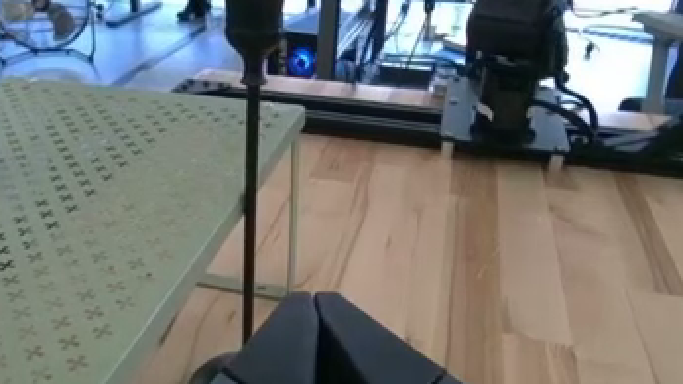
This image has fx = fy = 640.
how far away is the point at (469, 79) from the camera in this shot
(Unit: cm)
The point at (469, 79) sits about 78.0 cm away.
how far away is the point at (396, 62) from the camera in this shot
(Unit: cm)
The point at (396, 62) sits about 292.4 cm away.
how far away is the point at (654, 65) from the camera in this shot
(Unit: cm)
The point at (654, 65) sits about 162.9 cm away.
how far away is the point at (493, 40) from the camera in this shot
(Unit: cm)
The point at (493, 40) sits about 65.9 cm away.
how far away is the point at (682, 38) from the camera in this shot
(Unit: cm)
The point at (682, 38) sits about 155.0 cm away.
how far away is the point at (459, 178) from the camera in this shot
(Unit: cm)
The point at (459, 178) sits about 65.4 cm away.
